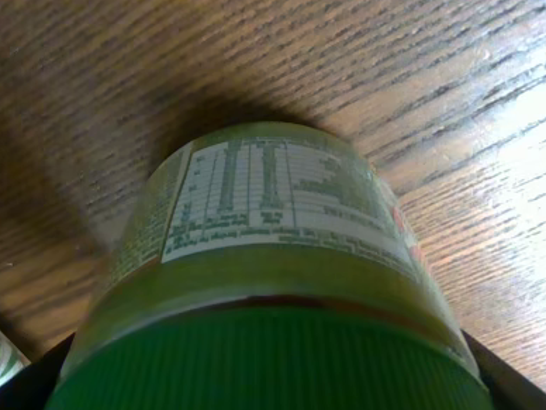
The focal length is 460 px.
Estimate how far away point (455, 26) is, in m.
0.098
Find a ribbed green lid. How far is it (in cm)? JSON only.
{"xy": [245, 372], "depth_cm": 5.3}
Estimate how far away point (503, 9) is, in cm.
9.6
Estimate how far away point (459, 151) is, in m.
0.113
